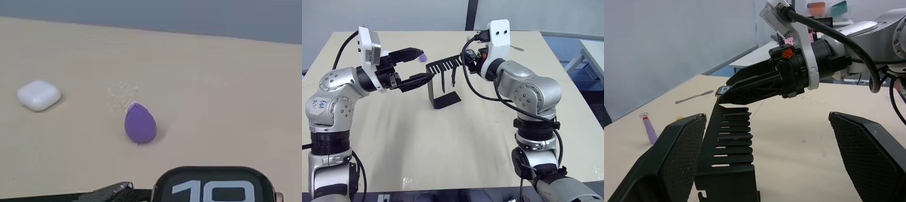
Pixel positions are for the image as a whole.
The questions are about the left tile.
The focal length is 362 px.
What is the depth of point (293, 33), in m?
0.708
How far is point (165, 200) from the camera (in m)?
0.102
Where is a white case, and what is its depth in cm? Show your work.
Location: (39, 95)
Edge pixels: (22, 104), (55, 87)
Apparent size = sqrt((55 - 22)^2 + (104 - 87)^2) = 37 px
True size: about 5.2 cm
Distance = focal length * true size / apparent size = 362 * 5.2 / 37 = 50.9 cm
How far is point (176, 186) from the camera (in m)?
0.105
